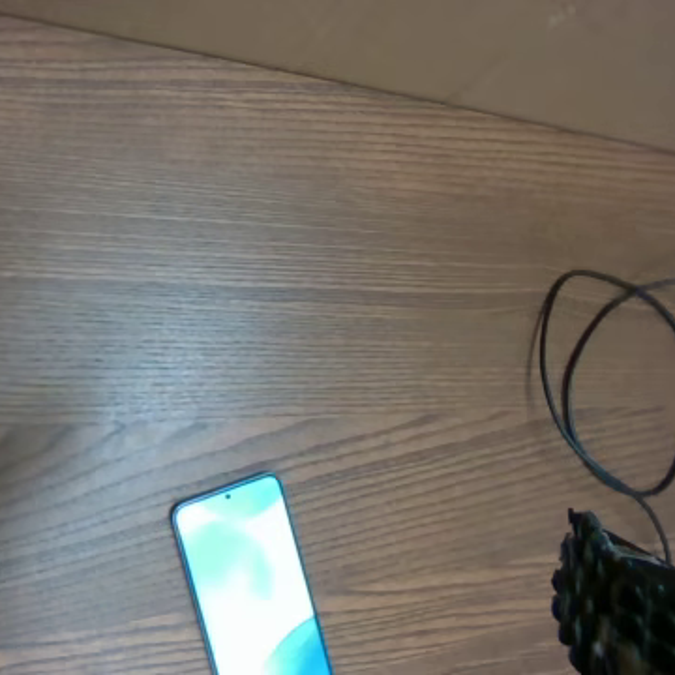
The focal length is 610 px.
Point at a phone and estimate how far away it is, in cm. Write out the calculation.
Pixel: (231, 524)
Endpoints: (195, 601), (302, 572)
Size in pixels = sqrt((302 - 195)^2 + (601 - 572)^2) = 111 px
Physical size ≈ 7.2 cm
Depth = focal length * physical size / size in pixels = 610 * 7.2 / 111 = 39.6 cm
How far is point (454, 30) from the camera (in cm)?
41.1
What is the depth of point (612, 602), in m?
0.08
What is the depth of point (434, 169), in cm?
49.9
